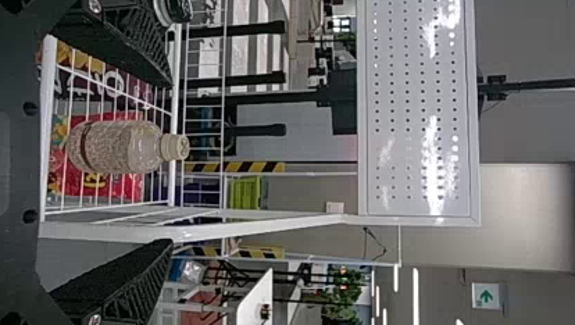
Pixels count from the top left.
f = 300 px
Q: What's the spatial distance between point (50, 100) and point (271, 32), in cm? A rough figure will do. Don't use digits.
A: one hundred sixty-two centimetres
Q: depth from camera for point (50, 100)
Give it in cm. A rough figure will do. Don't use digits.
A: thirty-three centimetres
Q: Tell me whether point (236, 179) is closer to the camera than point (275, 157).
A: yes
